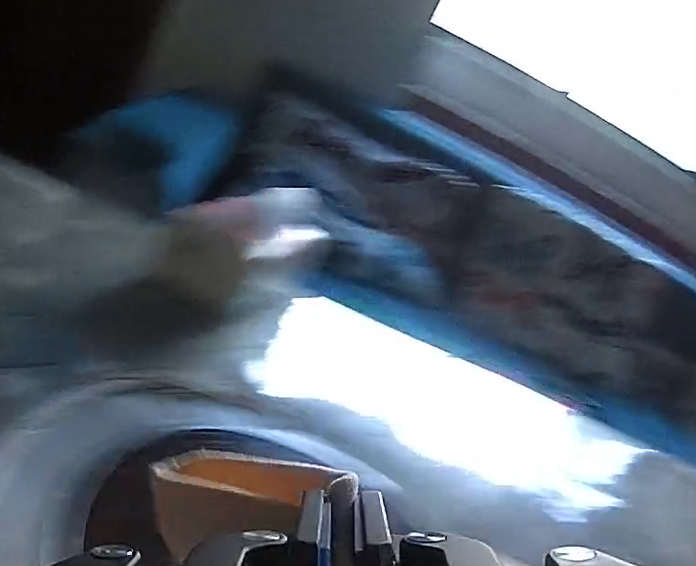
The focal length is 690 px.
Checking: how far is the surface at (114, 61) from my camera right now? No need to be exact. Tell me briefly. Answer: Around 216 cm.
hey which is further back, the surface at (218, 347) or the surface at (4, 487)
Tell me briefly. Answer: The surface at (218, 347) is further away.
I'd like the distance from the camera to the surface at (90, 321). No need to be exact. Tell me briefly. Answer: Depth: 45 cm.
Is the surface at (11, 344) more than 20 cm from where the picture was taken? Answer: Yes
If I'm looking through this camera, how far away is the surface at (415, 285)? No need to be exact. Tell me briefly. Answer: Around 178 cm.
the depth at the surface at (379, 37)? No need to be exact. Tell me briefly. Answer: I'd say 200 cm.
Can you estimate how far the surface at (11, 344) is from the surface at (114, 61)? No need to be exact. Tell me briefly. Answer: Best guess: 203 cm.
